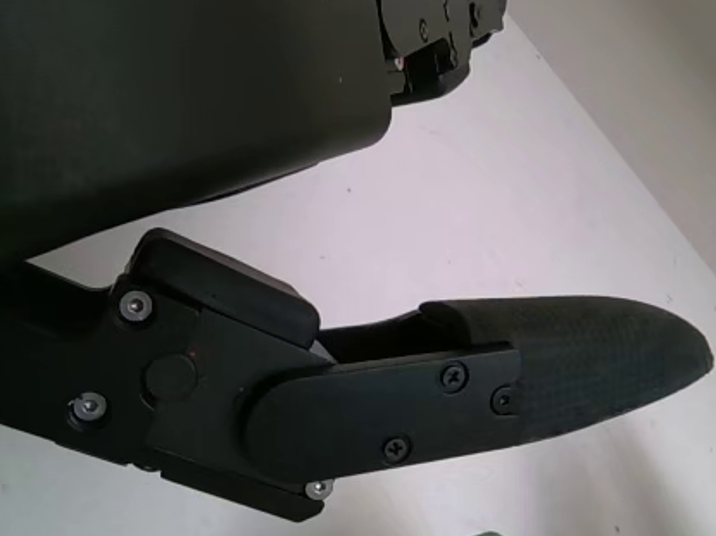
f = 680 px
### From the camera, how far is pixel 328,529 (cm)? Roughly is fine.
16 centimeters

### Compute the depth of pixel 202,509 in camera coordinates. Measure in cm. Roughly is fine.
14 centimeters

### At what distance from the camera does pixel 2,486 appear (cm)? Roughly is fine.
12 centimeters

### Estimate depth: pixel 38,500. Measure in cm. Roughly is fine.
12 centimeters

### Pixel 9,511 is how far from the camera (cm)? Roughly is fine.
12 centimeters

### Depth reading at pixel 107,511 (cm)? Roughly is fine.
13 centimeters

